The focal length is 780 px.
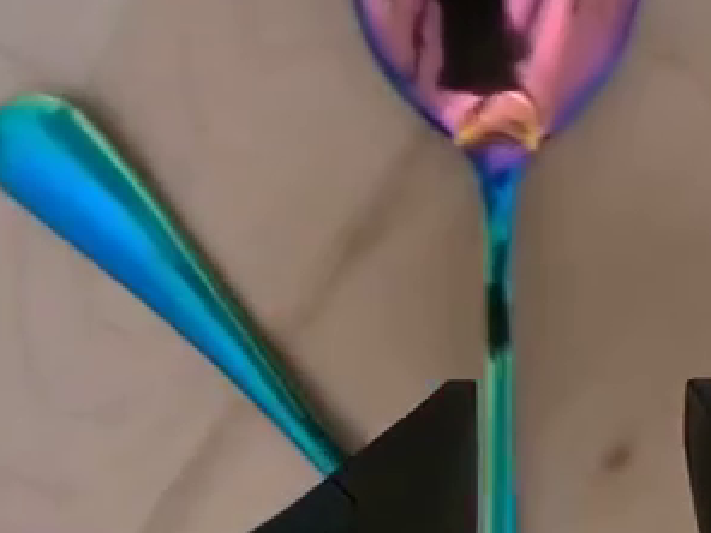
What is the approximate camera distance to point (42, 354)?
14.6 centimetres

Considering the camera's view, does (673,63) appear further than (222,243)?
No

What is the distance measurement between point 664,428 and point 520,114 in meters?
0.06

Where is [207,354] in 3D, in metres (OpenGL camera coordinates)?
(-0.024, -0.015, -0.138)

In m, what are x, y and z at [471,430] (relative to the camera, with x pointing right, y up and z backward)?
(0.014, -0.020, -0.094)

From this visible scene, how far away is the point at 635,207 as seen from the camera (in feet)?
0.39

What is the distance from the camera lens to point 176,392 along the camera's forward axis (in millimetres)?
142

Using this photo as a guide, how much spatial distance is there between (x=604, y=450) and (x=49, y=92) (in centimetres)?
10.8

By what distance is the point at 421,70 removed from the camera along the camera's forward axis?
0.377ft

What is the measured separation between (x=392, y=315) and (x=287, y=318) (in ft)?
0.06

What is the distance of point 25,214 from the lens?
0.14 meters

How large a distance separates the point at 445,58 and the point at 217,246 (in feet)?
0.16

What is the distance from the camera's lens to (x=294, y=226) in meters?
0.13

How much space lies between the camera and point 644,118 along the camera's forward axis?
117mm

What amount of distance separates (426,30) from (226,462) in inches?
3.19

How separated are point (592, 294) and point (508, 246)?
0.02 metres

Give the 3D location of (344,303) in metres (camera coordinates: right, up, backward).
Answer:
(-0.001, -0.006, -0.132)

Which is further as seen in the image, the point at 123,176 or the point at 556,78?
the point at 123,176

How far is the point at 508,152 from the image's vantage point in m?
0.12

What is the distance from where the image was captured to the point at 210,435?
0.14m

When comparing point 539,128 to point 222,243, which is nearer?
point 539,128
